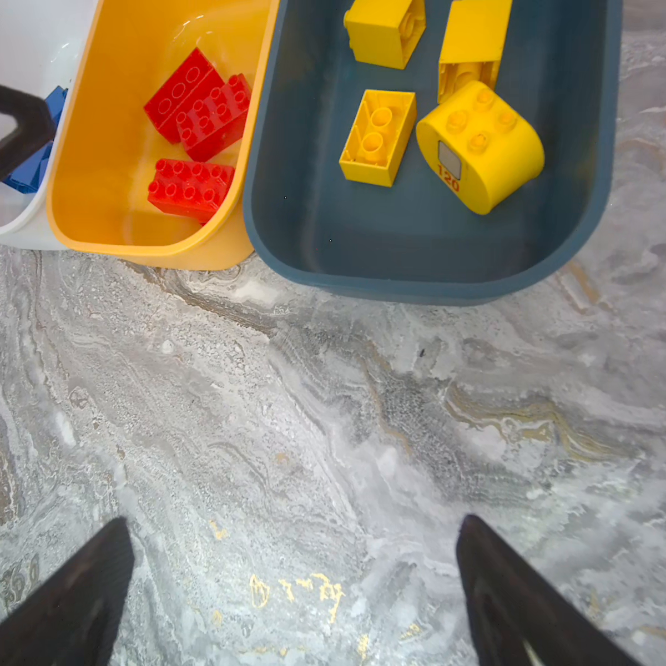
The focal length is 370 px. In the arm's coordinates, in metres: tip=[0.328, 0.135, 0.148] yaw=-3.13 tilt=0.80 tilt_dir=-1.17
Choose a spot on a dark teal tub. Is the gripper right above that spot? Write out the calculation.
Dark teal tub: pixel (386, 243)
Spot straight below the gripper: (370, 477)
Error right in the image ≈ 0.019 m
Error up in the image ≈ 0.130 m
Image right, in the arm's axes = (cos(yaw), sin(yaw)) = (cos(-3.13), sin(-3.13)) = (-1.000, -0.012)
Image up, in the arm's axes = (-sin(yaw), cos(yaw)) = (0.012, -1.000)
Move = error right × image right + error up × image up = 0.019 × (-1.000, -0.012) + 0.130 × (0.012, -1.000) = (-0.017, -0.130) m
New position = tip + move = (0.328, 0.135) + (-0.017, -0.130) = (0.311, 0.005) m
Distance to move = √((-0.017)² + (-0.130)²) = 0.131 m
Lined up (within 0.02 m)? 0.131 ≥ 0.02, so no
